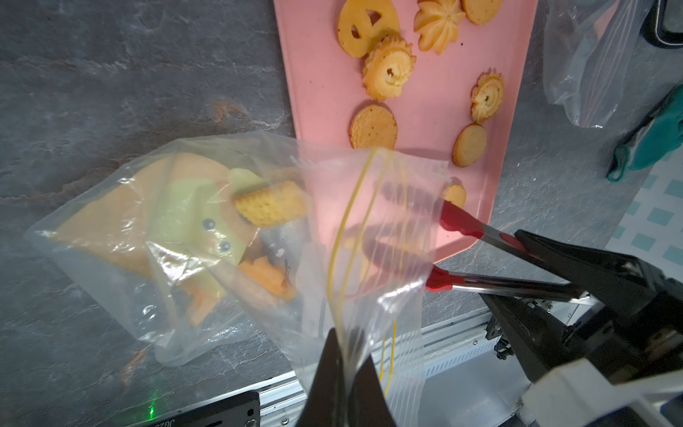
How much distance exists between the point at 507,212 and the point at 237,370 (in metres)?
0.374

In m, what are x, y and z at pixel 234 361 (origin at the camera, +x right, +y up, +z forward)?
(-0.106, -0.140, 0.231)

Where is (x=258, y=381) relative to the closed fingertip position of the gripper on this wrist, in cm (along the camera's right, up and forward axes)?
(-9.2, -12.4, 16.0)

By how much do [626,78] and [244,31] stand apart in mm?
480

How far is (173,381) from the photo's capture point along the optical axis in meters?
0.211

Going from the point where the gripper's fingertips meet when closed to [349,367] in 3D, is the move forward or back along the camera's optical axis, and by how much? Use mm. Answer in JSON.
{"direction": "back", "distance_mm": 23}

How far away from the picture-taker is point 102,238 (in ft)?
0.465

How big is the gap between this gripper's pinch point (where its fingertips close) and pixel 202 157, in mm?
127

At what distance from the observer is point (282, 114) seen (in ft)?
0.542

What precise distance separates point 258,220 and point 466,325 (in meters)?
0.409

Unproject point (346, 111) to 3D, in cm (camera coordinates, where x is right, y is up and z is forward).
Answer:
(0.2, 6.7, 17.9)

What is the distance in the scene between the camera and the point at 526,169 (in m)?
0.310

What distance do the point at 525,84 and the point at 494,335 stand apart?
0.417m

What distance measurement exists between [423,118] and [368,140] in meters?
0.061

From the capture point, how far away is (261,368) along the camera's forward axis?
0.819 feet

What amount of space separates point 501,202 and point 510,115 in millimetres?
118

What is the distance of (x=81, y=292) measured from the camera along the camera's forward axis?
0.157 m

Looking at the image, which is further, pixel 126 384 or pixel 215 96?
pixel 126 384

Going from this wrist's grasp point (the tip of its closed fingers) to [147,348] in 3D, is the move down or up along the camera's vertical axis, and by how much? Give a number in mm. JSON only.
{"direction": "down", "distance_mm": 55}

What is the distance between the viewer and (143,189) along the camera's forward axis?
0.141 metres

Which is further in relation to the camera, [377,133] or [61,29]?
[377,133]

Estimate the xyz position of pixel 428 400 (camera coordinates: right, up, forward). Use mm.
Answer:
(165, -353, 463)

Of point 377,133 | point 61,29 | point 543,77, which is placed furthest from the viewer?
point 543,77

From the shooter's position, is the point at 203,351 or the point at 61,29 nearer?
the point at 61,29

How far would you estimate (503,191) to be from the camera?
30.8 cm

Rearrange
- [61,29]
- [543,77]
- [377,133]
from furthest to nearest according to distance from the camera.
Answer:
[543,77] > [377,133] > [61,29]

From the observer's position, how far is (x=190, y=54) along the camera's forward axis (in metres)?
0.134
